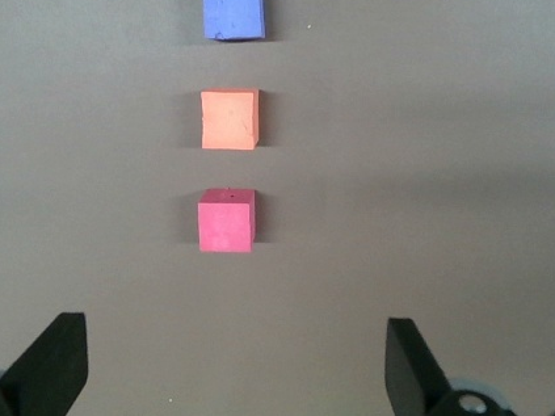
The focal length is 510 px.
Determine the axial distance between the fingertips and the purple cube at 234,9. That'd be 15.3 inches.
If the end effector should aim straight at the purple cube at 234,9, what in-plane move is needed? Translate 1.1 inches left and 7.1 inches up.
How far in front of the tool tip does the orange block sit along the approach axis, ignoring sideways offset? It's 15.7 inches.
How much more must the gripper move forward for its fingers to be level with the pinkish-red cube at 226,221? 16.3 inches from the fingertips.
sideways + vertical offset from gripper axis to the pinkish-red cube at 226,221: Go 1.5 inches left and 2.0 inches down.
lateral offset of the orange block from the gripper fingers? It comes to 1.2 inches left.
